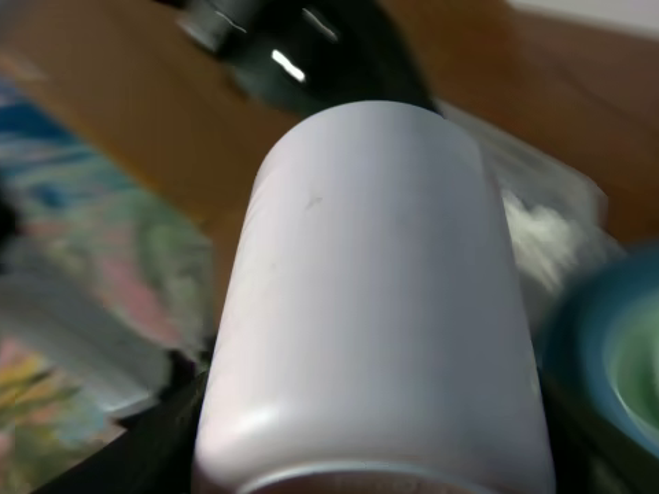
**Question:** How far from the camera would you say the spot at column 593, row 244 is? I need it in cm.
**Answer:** 43.1

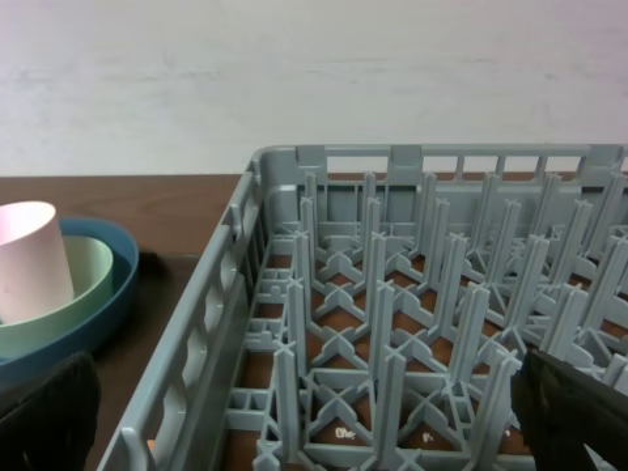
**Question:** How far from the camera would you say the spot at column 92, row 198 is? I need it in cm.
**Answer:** 56.3

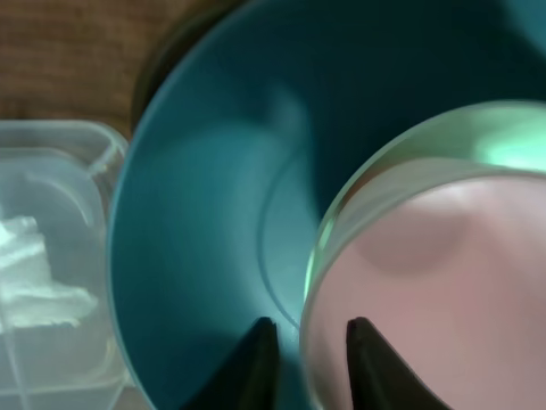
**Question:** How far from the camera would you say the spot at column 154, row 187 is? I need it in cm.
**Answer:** 12.2

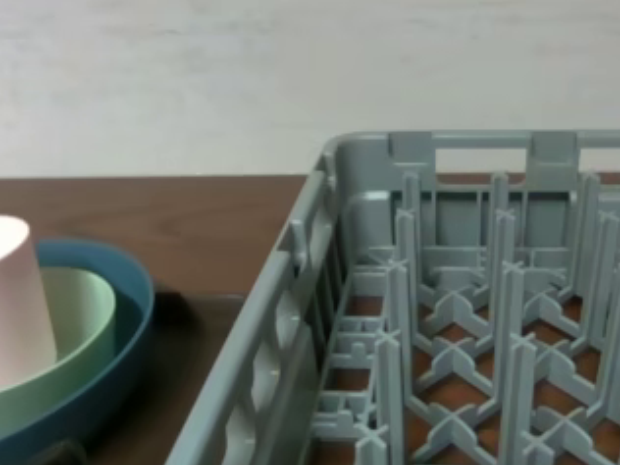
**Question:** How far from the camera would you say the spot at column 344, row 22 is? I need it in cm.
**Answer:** 55.2

